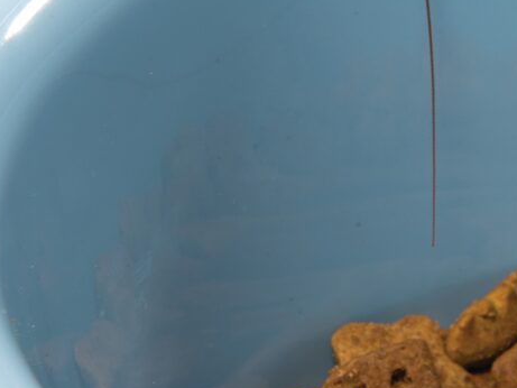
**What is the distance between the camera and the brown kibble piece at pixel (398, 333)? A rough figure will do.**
22 centimeters

